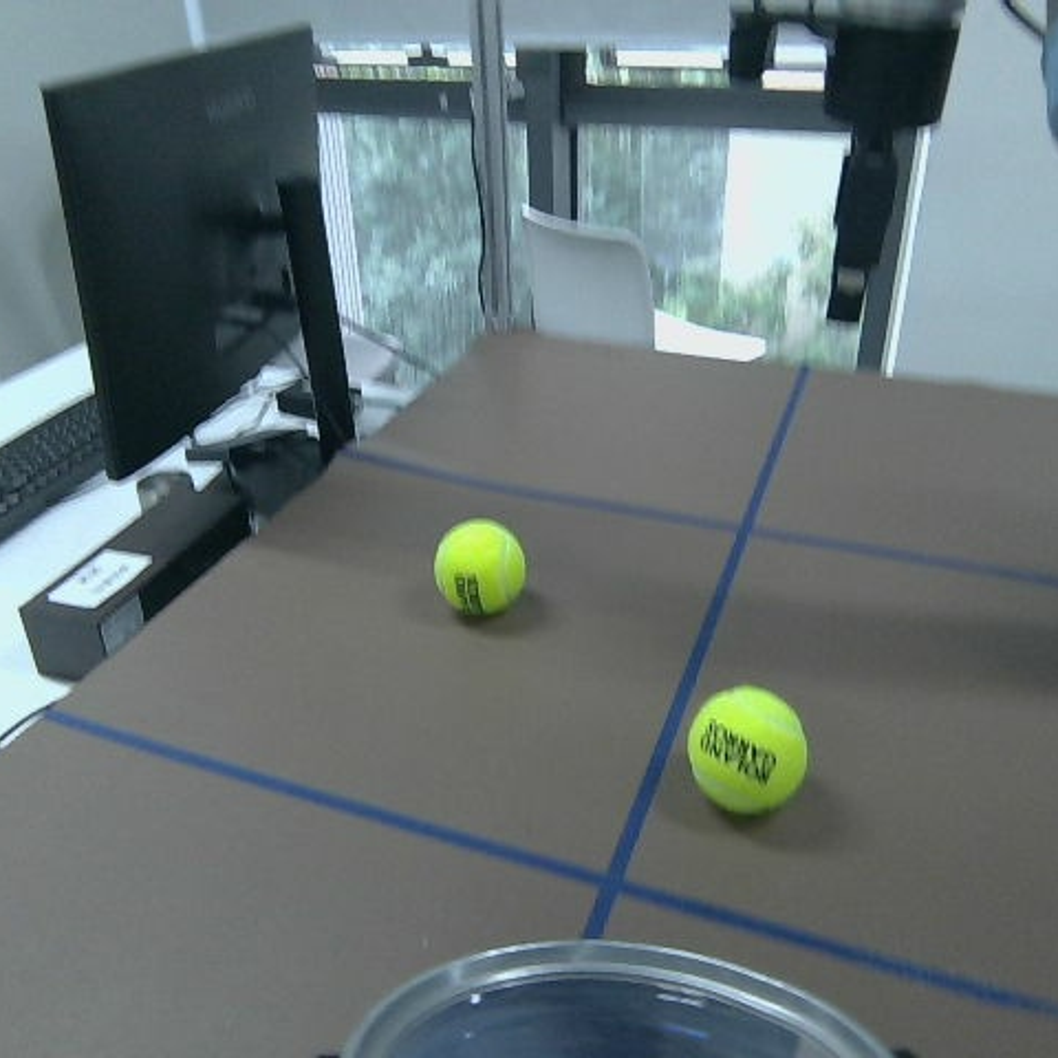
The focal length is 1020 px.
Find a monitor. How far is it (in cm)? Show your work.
Position in the image: (184, 153)
Edges: (175, 55), (232, 395)
Apparent size = √((232 − 175)² + (395 − 55)²) = 345 px
Physical size ≈ 32.0 cm
Distance = focal length × physical size / apparent size = 1020 × 32.0 / 345 = 94.6 cm
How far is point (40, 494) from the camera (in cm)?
113.0
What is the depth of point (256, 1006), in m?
0.492
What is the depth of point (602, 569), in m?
0.832
